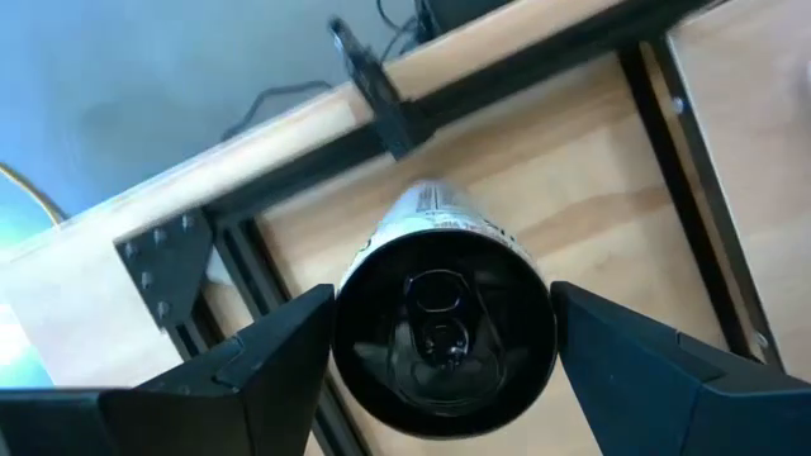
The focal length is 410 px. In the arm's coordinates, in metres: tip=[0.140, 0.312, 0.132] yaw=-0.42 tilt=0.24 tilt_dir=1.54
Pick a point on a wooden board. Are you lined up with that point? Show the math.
Wooden board: pixel (744, 44)
Where the gripper would land: (446, 303)
Offset right in the picture ≈ 0.130 m
Offset up in the picture ≈ 0.092 m
Picture right, in the arm's axes = (cos(yaw), sin(yaw)) = (cos(-0.42), sin(-0.42)) = (0.913, -0.408)
Picture up, in the arm's axes = (-sin(yaw), cos(yaw)) = (0.408, 0.913)
Move = offset right × picture right + offset up × picture up = 0.130 × (0.913, -0.408) + 0.092 × (0.408, 0.913) = (0.156, 0.031) m
Target = tip + move = (0.140, 0.312) + (0.156, 0.031) = (0.296, 0.343) m
Length of the move = √(0.156² + 0.031²) = 0.159 m
Lined up (within 0.02 m)? 0.159 ≥ 0.02, so no
